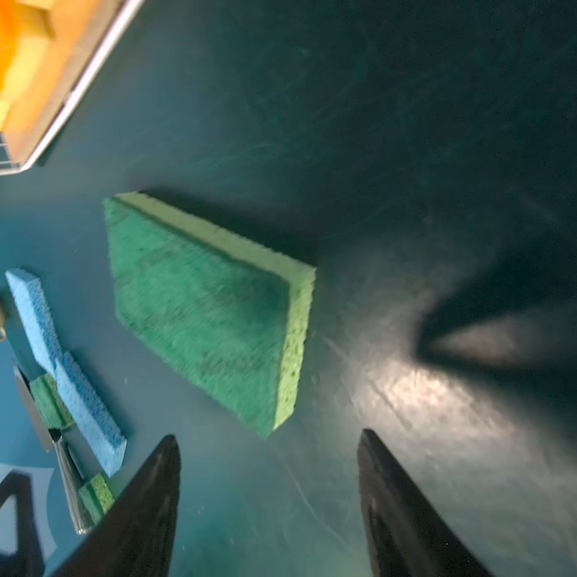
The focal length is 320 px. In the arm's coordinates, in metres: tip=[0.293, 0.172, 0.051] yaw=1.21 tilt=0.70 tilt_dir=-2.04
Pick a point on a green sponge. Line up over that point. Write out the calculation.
Green sponge: at (208, 309)
Going straight down, the gripper lands at: (334, 375)
Offset right in the picture ~ -0.048 m
Offset up in the picture ~ 0.019 m
Picture right, in the arm's axes = (cos(yaw), sin(yaw)) = (cos(1.21), sin(1.21)) = (0.353, 0.936)
Picture up, in the arm's axes = (-sin(yaw), cos(yaw)) = (-0.936, 0.353)
Move = offset right * picture right + offset up * picture up = -0.048 * (0.353, 0.936) + 0.019 * (-0.936, 0.353) = (-0.035, -0.038) m
Goal = tip + move = (0.293, 0.172) + (-0.035, -0.038) = (0.258, 0.134) m
Length of the move = sqrt((-0.035)**2 + (-0.038)**2) = 0.052 m
Lined up before moving (within 0.02 m)? 0.052 >= 0.02, so no
